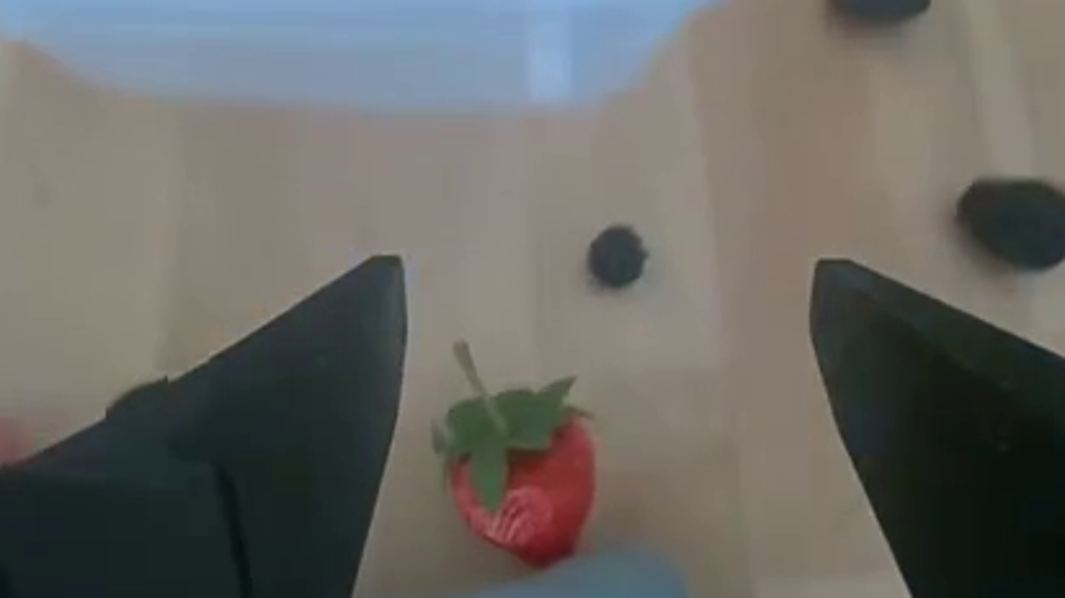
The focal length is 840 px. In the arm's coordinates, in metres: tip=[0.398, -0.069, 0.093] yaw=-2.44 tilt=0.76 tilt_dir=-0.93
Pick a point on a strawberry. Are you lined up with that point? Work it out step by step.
Strawberry: at (509, 436)
Spot straight below the gripper: (547, 400)
Error right in the image ≈ -0.009 m
Error up in the image ≈ -0.007 m
Image right, in the arm's axes = (cos(yaw), sin(yaw)) = (cos(-2.44), sin(-2.44)) = (-0.764, -0.645)
Image up, in the arm's axes = (-sin(yaw), cos(yaw)) = (0.645, -0.764)
Move = error right × image right + error up × image up = -0.009 × (-0.764, -0.645) + (-0.007) × (0.645, -0.764) = (0.002, 0.011) m
Target = tip + move = (0.398, -0.069) + (0.002, 0.011) = (0.400, -0.058) m
Length of the move = √(0.002² + 0.011²) = 0.011 m
Lined up (within 0.02 m)? 0.011 < 0.02, so yes
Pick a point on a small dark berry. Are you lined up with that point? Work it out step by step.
Small dark berry: at (1019, 217)
Spot straight below the gripper: (547, 400)
Error right in the image ≈ 0.118 m
Error up in the image ≈ 0.045 m
Image right, in the arm's axes = (cos(yaw), sin(yaw)) = (cos(-2.44), sin(-2.44)) = (-0.764, -0.645)
Image up, in the arm's axes = (-sin(yaw), cos(yaw)) = (0.645, -0.764)
Move = error right × image right + error up × image up = 0.118 × (-0.764, -0.645) + 0.045 × (0.645, -0.764) = (-0.061, -0.110) m
Target = tip + move = (0.398, -0.069) + (-0.061, -0.110) = (0.337, -0.179) m
Length of the move = √((-0.061)² + (-0.110)²) = 0.126 m
Lined up (within 0.02 m)? 0.126 ≥ 0.02, so no
